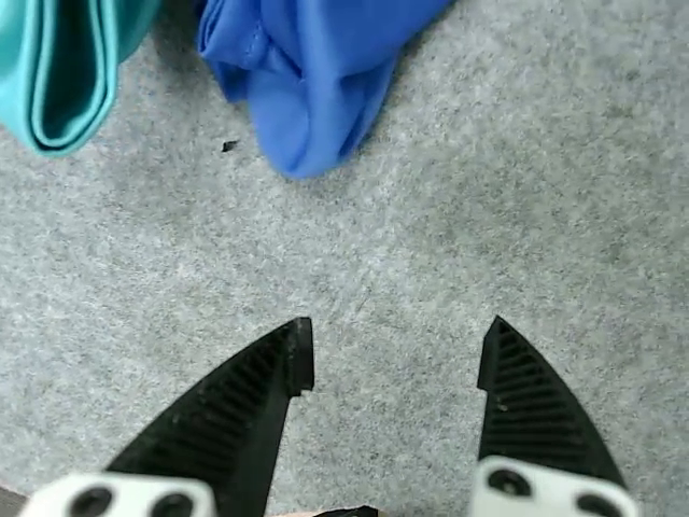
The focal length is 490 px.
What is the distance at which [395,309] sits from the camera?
210 mm

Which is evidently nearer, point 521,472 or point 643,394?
point 521,472

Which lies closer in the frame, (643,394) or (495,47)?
(495,47)

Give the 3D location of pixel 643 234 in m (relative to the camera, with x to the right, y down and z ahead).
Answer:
(0.126, -0.008, 0.199)

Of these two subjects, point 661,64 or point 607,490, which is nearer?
point 607,490

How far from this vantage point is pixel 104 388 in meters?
0.22

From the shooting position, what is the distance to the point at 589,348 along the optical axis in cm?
21.6

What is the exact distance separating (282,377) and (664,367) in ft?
0.63

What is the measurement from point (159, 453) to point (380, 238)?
13.4 cm

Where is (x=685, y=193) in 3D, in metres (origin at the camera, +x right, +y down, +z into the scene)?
(0.140, -0.023, 0.193)

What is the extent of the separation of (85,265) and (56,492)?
0.15 meters

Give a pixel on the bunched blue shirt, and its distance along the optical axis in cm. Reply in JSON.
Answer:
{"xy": [313, 75], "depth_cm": 14.2}

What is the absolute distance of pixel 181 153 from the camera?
19.1 cm

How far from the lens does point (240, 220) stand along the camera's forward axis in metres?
0.20

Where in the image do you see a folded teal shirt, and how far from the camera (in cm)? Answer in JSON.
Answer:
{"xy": [54, 65], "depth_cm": 11.6}

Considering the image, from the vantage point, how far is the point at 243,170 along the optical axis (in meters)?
0.19

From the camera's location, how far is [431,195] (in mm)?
195

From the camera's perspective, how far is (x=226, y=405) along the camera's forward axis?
9.7 centimetres

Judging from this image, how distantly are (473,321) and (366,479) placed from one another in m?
0.09
